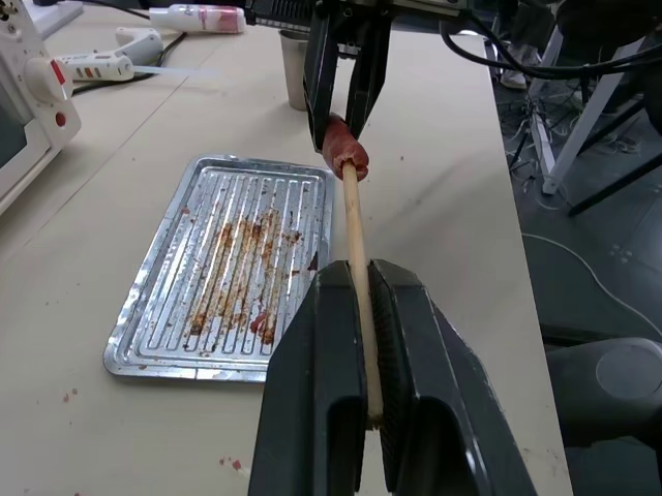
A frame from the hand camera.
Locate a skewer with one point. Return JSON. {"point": [357, 259]}
